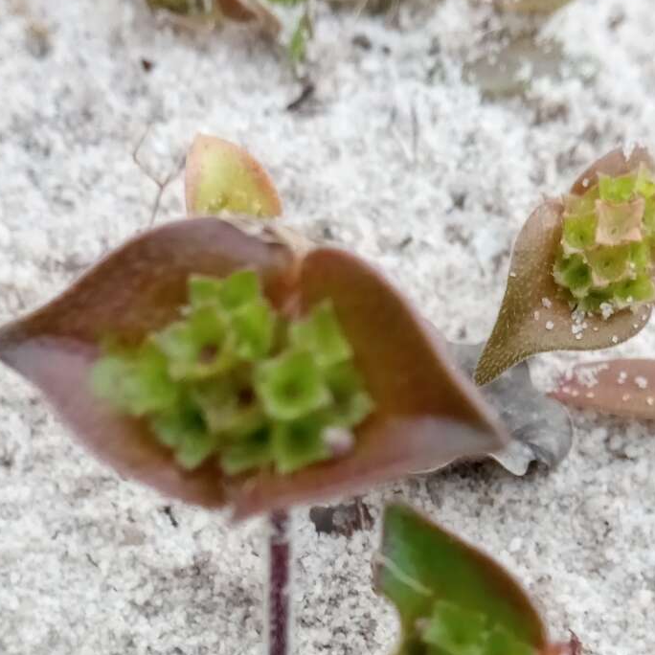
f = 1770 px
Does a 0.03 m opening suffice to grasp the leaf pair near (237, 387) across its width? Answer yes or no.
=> Yes.
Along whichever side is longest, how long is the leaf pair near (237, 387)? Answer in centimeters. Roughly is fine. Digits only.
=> 3
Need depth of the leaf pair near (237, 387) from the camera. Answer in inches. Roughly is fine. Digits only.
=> 4
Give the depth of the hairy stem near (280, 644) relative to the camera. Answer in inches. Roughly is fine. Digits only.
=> 5
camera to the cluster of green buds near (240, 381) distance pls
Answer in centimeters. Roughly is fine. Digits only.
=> 11
